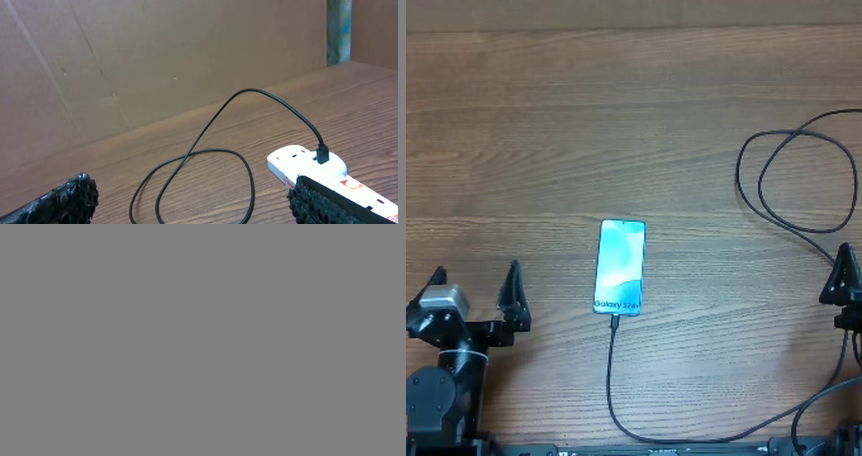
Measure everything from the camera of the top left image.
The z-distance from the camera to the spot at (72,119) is 61.1 centimeters.
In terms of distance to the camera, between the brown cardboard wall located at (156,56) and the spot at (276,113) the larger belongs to the brown cardboard wall located at (156,56).
